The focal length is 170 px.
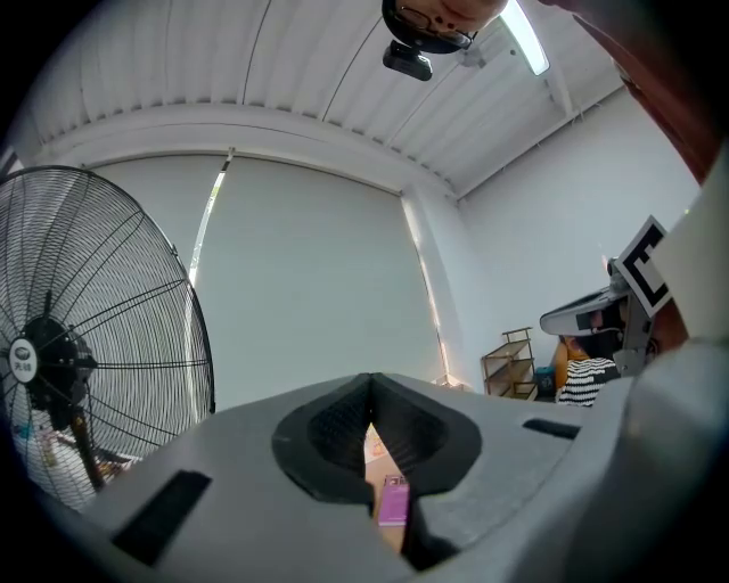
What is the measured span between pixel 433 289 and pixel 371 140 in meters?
1.728

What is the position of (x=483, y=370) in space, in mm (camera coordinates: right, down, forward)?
(1136, 817, 1430)

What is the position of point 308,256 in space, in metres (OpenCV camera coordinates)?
(-0.404, -0.212, 1.102)

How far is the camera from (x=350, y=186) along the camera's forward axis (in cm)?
155.6

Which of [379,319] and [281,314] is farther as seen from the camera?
[379,319]

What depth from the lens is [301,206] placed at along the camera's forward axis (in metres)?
1.195

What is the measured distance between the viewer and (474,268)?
199.0cm

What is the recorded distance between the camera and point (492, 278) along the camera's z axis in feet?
7.080

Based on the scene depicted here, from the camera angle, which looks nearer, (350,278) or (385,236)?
(350,278)

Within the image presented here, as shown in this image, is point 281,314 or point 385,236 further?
point 385,236

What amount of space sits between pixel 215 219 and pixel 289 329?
85.9 centimetres

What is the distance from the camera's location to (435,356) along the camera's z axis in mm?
1416

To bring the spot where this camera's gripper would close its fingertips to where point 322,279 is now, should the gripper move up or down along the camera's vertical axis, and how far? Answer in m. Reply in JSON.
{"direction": "up", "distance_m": 0.112}

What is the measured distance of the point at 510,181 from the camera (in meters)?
1.889

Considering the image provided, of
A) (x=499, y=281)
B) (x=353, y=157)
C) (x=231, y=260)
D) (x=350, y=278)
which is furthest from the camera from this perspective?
(x=499, y=281)

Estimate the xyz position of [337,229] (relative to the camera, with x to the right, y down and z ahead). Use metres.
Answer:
(-0.244, -0.464, 1.299)

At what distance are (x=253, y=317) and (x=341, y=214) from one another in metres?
1.028

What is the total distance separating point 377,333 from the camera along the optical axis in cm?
119.3

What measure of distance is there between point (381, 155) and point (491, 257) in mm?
2015

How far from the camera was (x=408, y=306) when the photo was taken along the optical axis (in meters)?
1.425

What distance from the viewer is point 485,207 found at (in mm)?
2243

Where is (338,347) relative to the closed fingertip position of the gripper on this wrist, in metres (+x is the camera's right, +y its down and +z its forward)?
(-0.192, 0.312, 0.908)

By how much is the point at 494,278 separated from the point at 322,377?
8.131ft

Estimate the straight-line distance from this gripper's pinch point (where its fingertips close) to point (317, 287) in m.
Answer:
1.018

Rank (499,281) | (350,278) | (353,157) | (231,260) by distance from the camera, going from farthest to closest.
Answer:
(499,281), (353,157), (350,278), (231,260)

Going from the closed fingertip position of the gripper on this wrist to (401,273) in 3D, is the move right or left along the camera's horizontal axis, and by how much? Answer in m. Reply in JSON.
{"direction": "right", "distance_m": 0.283}

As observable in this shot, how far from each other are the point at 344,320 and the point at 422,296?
809 mm
